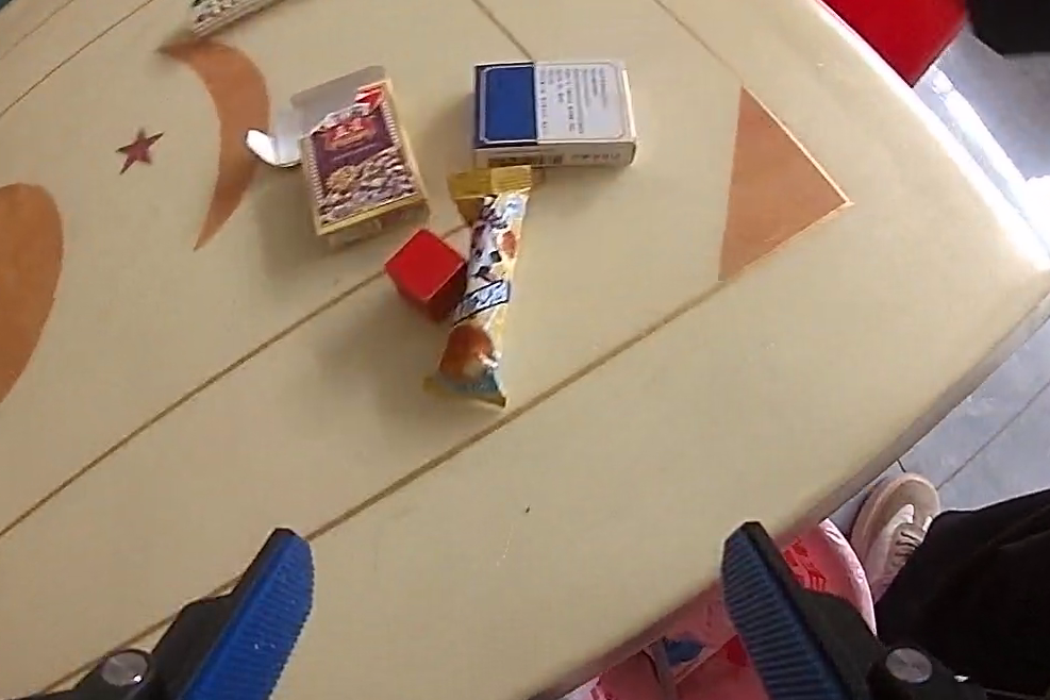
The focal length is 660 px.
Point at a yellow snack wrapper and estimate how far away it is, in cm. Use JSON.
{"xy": [484, 297], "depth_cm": 29.6}
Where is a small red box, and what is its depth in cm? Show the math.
Pixel: (423, 277)
Edges: (401, 246), (452, 296)
Apparent span = √((452 − 401)² + (296 − 246)²) = 71 px
Physical span ≈ 3.5 cm
Distance = focal length × physical span / apparent span = 660 × 3.5 / 71 = 32.5 cm
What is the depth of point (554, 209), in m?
0.343
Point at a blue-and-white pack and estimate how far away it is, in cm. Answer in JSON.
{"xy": [553, 110], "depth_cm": 33.5}
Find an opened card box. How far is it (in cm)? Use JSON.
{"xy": [364, 164], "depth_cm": 33.2}
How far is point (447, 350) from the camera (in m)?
0.300
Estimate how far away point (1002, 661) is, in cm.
38.2
